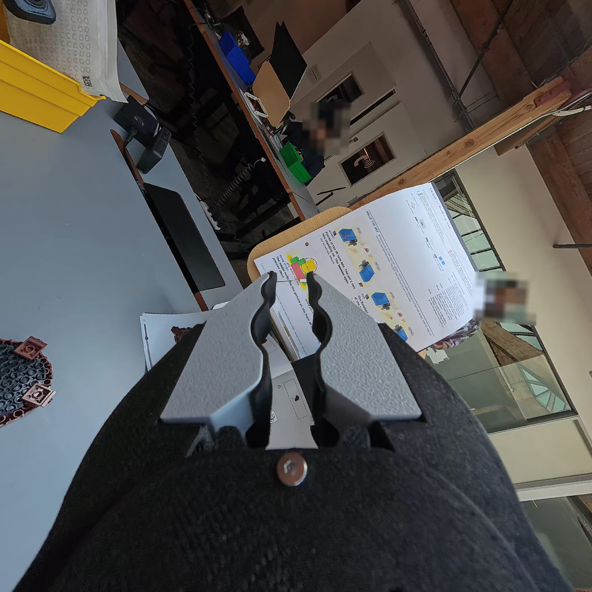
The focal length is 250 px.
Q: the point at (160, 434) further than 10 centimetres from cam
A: No
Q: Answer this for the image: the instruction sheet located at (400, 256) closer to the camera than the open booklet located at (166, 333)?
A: No
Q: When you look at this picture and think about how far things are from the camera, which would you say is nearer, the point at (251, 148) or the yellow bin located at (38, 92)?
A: The yellow bin located at (38, 92)
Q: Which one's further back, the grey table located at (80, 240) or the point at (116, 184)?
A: The point at (116, 184)
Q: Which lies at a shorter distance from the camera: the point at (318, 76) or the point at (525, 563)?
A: The point at (525, 563)
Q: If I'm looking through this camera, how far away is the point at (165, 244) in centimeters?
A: 49.1 centimetres
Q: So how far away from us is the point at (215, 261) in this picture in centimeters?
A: 61.1 centimetres
